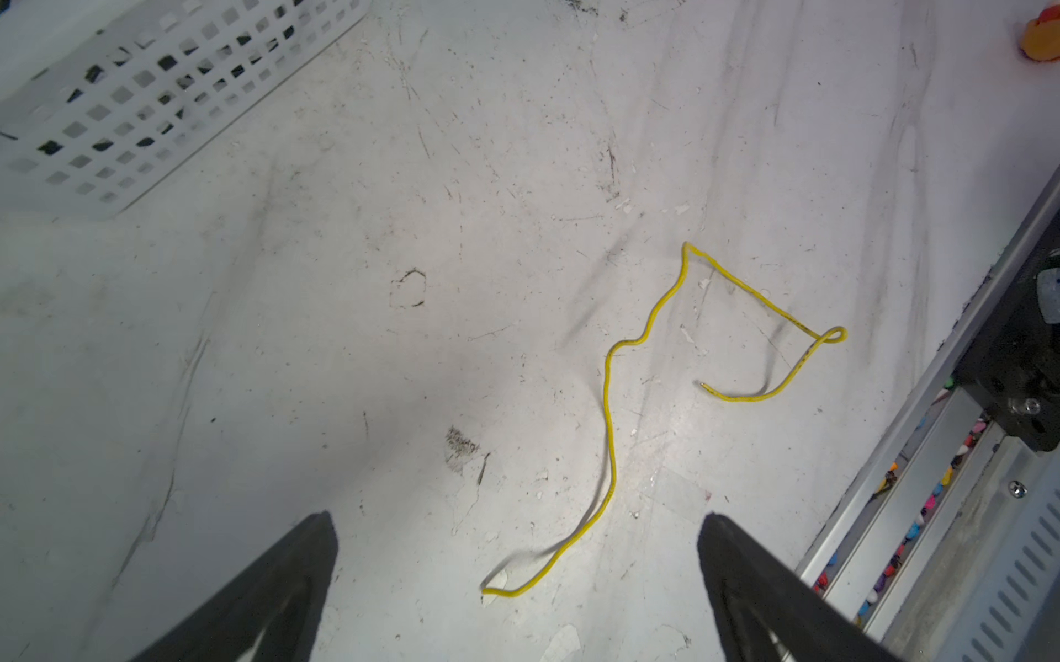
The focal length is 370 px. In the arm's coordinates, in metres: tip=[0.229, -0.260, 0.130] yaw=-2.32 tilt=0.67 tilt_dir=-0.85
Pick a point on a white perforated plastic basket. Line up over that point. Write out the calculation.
White perforated plastic basket: at (116, 113)
Going straight down, the gripper lands at: (499, 470)
Gap right in the picture: about -0.158 m
Gap up in the picture: about 0.141 m
Picture right, in the arm's axes = (cos(yaw), sin(yaw)) = (cos(-2.32), sin(-2.32)) = (-0.681, -0.732)
Picture up, in the arm's axes = (-sin(yaw), cos(yaw)) = (0.732, -0.681)
Move = gap right * picture right + gap up * picture up = -0.158 * (-0.681, -0.732) + 0.141 * (0.732, -0.681) = (0.211, 0.020) m
Target = tip + move = (0.229, -0.260) + (0.211, 0.020) = (0.440, -0.240) m
Distance to move = sqrt(0.211^2 + 0.020^2) = 0.212 m
Lined up to begin with (within 0.02 m)? 0.212 >= 0.02, so no
